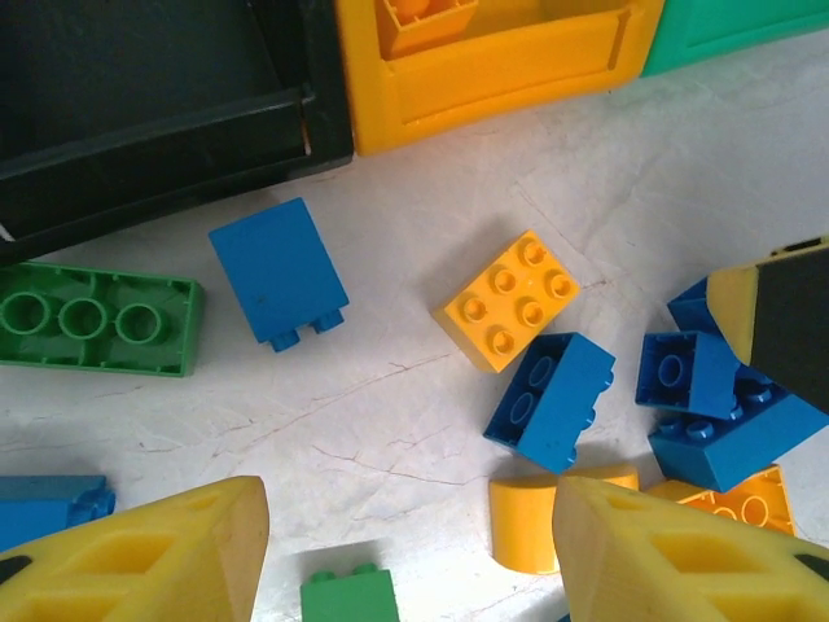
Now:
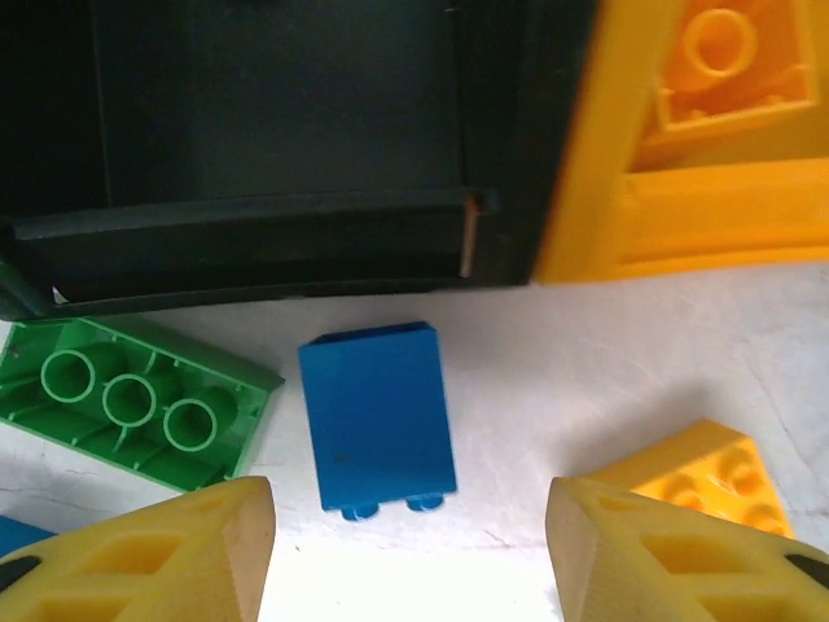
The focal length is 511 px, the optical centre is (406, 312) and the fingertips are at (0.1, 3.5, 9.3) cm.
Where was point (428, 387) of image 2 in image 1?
[307, 235]
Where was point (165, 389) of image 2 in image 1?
[110, 301]
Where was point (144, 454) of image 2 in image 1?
[106, 354]
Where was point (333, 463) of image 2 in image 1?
[256, 303]
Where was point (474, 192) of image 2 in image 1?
[296, 90]
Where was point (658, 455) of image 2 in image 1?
[483, 267]
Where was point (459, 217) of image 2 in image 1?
[291, 108]
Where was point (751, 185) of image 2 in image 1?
[459, 54]
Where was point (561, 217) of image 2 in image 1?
[354, 94]
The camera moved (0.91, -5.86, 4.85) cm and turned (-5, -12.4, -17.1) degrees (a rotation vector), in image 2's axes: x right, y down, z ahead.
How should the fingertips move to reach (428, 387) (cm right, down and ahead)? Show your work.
Same point in image 1: (307, 235)
Lens distortion: small
Corrected for the turn = (307, 235) rotated by (5, 12.4, 17.1) degrees = (450, 181)
Disparity in y = 181 - 387 = -206 px
Pixels from centre = 181 - 312 = -131 px
Depth = (focal length × move down - pixels from centre × move ahead) / disparity = (511 × (-5.86) - (-131) × 4.85) / (-206) = (-2994.46 - (-635.35)) / (-206) = -2359.11 / (-206) = 11.5 cm
Right of the camera = (x - centre x) × depth / focal length = (428 - 406) × 11.5 / 511 = 0.5 cm
Down from the camera = (y - centre y) × depth / focal length = (387 - 312) × 11.5 / 511 = 1.7 cm
Offset = (right, down, depth) - fingertips = (0.5, 1.7, 11.5) - (0.1, 3.5, 9.3) = (0.4, -1.8, 2.2) cm
Between the fingers? no
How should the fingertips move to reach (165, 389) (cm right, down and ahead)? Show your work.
Same point in image 1: (110, 301)
Lens distortion: small
Corrected for the turn = (110, 301) rotated by (5, 12.4, 17.1) degrees = (260, 195)
Disparity in y = 195 - 389 = -194 px
Pixels from centre = 195 - 312 = -117 px
Depth = (focal length × move down - pixels from centre × move ahead) / disparity = (511 × (-5.86) - (-117) × 4.85) / (-194) = (-2994.46 - (-567.45)) / (-194) = -2427.01 / (-194) = 12.5 cm
Right of the camera = (x - centre x) × depth / focal length = (165 - 406) × 12.5 / 511 = -5.9 cm
Down from the camera = (y - centre y) × depth / focal length = (389 - 312) × 12.5 / 511 = 1.9 cm
Offset = (right, down, depth) - fingertips = (-5.9, 1.9, 12.5) - (0.1, 3.5, 9.3) = (-6.0, -1.6, 3.2) cm
Between the fingers? no
